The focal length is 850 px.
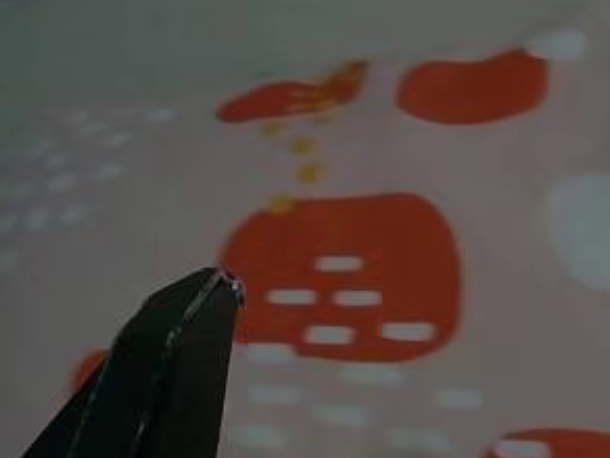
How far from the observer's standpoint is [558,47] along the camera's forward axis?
1.094 feet

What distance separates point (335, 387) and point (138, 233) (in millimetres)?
111

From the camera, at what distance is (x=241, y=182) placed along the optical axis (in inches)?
13.22

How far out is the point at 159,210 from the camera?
13.59 inches

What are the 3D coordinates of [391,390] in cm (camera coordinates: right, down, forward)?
(2.8, 5.1, 27.0)

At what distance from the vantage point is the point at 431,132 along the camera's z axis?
1.040 ft

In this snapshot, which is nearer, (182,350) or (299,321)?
(182,350)

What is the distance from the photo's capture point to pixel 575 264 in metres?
0.271

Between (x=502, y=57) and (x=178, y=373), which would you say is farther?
(x=502, y=57)

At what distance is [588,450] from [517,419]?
23 mm

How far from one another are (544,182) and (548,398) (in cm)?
7.8

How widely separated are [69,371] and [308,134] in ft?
0.411

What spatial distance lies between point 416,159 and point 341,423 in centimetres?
10.1

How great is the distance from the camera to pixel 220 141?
0.359m

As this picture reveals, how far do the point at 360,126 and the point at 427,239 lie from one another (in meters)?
0.062

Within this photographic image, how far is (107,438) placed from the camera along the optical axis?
0.253 ft

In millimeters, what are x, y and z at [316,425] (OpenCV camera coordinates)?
(4, 62, 271)

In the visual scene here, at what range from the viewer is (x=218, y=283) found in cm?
10.8

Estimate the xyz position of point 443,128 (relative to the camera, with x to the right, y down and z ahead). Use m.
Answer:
(0.053, -0.038, 0.317)

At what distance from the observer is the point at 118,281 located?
0.330 meters

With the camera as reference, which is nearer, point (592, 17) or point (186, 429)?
point (186, 429)
